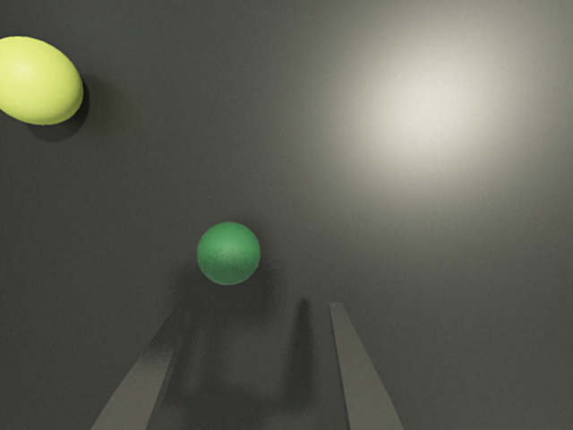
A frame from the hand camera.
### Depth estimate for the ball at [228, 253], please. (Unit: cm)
Its depth is about 19.2 centimeters.

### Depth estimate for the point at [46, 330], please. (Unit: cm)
Its depth is about 26.7 centimeters.

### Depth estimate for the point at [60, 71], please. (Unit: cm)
Its depth is about 20.8 centimeters.

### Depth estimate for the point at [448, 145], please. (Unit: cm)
Its depth is about 20.6 centimeters.

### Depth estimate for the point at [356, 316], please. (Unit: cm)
Its depth is about 22.4 centimeters.

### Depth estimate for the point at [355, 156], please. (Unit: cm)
Its depth is about 21.6 centimeters.

